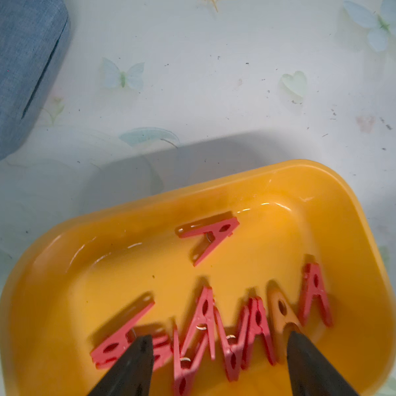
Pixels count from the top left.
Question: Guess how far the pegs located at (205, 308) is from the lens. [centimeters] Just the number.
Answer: 19

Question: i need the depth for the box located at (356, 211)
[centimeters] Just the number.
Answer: 16

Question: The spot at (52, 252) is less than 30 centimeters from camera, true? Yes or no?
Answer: Yes.

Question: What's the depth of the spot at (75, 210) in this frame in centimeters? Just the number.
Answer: 20

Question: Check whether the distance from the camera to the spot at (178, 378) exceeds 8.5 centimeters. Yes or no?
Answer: Yes.

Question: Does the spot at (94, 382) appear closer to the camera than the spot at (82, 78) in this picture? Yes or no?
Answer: Yes.

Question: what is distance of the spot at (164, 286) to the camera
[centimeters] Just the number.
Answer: 19

